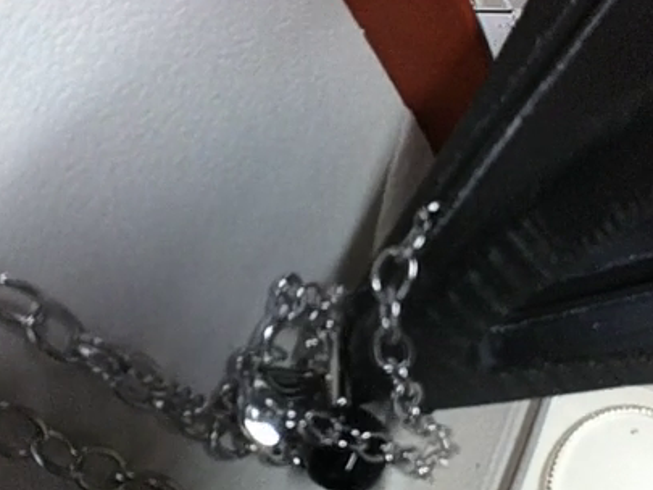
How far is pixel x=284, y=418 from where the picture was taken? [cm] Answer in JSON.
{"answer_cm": 7.3}
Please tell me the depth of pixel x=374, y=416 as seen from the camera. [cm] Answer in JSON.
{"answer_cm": 7.4}
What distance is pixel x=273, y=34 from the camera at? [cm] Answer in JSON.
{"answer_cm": 7.4}
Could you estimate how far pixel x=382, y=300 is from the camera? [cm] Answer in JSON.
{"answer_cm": 6.5}
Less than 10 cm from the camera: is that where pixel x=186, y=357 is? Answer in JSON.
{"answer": true}
